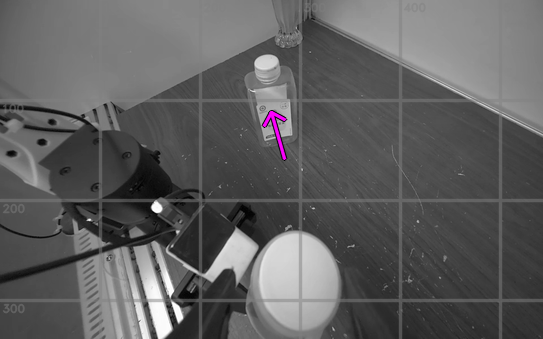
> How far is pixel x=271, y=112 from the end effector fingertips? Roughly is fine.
29cm
